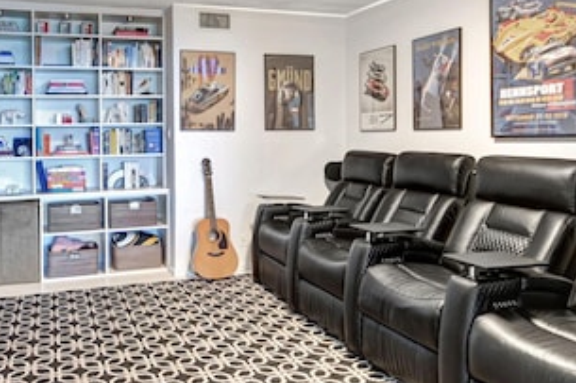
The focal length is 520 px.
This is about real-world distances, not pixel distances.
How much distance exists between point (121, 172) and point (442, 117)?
112 inches

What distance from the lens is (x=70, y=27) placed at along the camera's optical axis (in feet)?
14.3

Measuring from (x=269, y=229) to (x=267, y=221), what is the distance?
14cm

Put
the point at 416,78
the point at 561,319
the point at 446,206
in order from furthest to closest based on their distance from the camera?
the point at 416,78
the point at 446,206
the point at 561,319

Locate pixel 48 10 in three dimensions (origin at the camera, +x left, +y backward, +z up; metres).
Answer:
(2.12, -4.13, 1.59)

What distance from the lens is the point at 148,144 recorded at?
4.78m

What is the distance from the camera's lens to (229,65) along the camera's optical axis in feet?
15.3

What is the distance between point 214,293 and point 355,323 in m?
1.45

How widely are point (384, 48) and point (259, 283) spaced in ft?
7.61

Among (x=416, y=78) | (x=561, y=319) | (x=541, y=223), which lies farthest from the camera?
(x=416, y=78)

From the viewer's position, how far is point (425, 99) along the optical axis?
4.19 metres

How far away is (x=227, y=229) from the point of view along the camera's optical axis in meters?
4.68

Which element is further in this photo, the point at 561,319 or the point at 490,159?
the point at 490,159

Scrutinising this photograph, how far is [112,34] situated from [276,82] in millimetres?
1626

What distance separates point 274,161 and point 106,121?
5.40ft

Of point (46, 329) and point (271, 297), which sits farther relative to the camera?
point (271, 297)

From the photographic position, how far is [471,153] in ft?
12.6

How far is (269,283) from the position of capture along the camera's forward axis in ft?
13.9

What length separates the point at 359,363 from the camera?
10.3ft

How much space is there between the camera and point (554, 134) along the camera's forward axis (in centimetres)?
324

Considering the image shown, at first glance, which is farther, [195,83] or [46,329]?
[195,83]

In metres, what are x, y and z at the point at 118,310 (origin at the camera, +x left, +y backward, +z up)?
(1.24, -3.75, -0.84)

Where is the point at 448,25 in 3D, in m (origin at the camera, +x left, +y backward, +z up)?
(-1.17, -3.89, 1.26)
